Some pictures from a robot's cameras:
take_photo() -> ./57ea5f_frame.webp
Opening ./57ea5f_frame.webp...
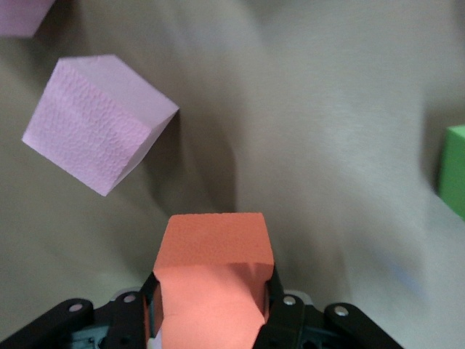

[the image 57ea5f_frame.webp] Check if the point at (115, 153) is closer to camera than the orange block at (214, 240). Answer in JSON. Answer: {"value": false}
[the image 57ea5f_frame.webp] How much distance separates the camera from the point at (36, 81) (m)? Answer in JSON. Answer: {"value_m": 0.211}
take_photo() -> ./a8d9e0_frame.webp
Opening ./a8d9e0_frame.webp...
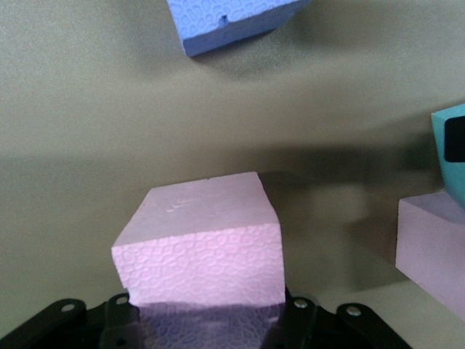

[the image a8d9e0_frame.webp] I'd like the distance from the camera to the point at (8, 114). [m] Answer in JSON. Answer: {"value_m": 0.157}
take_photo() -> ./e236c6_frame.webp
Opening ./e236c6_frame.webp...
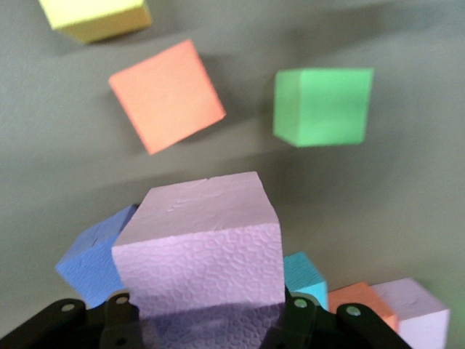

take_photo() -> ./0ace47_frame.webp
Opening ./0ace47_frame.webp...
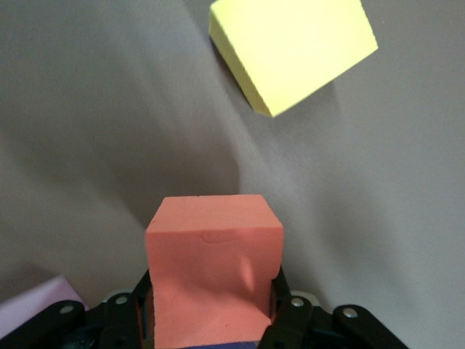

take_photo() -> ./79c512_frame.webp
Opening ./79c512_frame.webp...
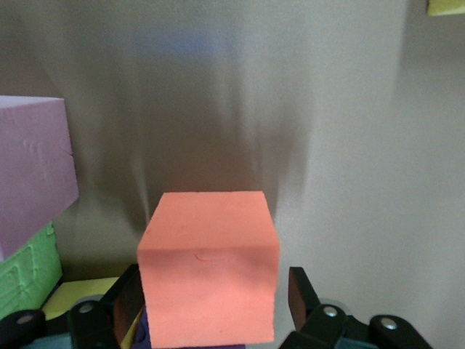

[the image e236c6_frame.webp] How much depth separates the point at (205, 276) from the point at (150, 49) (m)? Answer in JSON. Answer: {"value_m": 0.142}
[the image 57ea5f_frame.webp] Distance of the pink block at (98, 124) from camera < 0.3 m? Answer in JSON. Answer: {"value": true}
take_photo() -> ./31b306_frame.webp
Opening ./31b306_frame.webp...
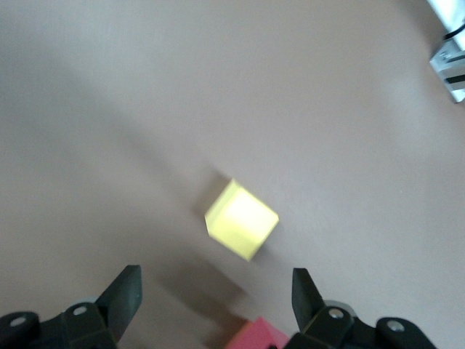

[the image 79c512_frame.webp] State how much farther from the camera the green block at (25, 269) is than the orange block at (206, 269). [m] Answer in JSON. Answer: {"value_m": 0.034}
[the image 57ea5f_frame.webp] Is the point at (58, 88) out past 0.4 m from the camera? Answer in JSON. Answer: {"value": false}
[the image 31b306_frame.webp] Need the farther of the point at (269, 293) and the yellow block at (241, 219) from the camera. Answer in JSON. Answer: {"value": "point at (269, 293)"}
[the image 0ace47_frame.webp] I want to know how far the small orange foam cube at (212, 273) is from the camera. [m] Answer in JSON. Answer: {"value_m": 0.126}
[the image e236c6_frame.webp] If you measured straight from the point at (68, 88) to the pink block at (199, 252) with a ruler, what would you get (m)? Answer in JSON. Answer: {"value_m": 0.218}
